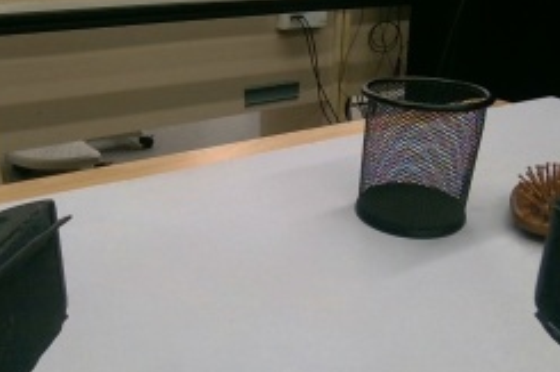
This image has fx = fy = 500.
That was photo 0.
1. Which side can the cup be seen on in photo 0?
right
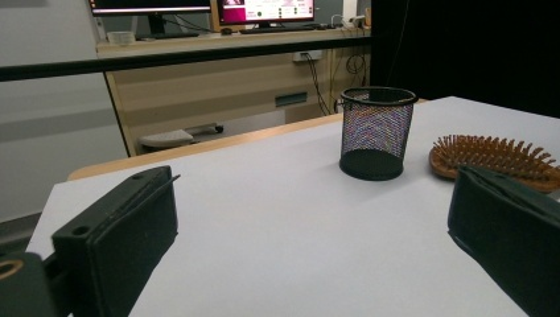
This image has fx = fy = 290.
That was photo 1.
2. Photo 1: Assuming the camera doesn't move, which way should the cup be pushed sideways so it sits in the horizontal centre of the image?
left
